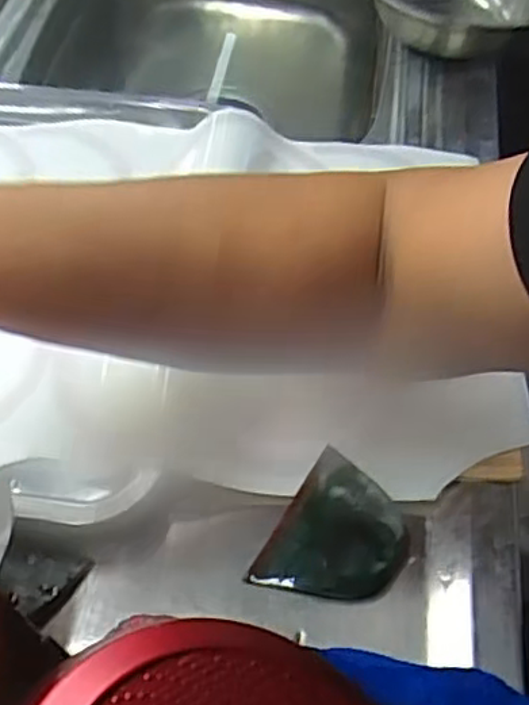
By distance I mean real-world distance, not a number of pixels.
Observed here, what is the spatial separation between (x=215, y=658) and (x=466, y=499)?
216 millimetres

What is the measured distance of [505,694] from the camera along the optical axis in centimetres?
31.1

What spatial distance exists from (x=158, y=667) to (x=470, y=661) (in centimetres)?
20.0

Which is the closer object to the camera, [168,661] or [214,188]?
[168,661]

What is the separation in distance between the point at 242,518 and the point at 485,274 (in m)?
0.181

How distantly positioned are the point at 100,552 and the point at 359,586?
0.128 metres

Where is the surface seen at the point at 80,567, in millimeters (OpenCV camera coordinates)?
(-89, 104, 390)

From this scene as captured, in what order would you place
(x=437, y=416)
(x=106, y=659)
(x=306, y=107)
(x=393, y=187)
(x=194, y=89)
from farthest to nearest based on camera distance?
(x=194, y=89)
(x=306, y=107)
(x=437, y=416)
(x=393, y=187)
(x=106, y=659)

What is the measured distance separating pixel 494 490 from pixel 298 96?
1.637ft

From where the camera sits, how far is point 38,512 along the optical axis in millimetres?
387

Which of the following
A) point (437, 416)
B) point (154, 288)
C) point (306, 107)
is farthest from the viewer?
point (306, 107)

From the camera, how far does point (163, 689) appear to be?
0.759ft

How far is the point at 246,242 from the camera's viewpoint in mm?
325

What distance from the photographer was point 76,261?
301mm

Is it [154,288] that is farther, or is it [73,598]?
[73,598]

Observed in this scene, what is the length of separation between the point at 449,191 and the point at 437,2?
1.618ft

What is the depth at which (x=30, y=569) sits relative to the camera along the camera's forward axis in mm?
389

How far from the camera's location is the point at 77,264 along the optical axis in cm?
30.2

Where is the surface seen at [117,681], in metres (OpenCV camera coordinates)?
(-0.042, 0.094, 0.228)

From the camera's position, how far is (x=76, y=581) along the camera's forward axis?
38.7cm

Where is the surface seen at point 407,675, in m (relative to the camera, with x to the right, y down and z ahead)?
(0.056, 0.125, 0.310)

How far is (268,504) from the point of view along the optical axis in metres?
0.422

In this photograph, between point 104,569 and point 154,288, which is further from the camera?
point 104,569
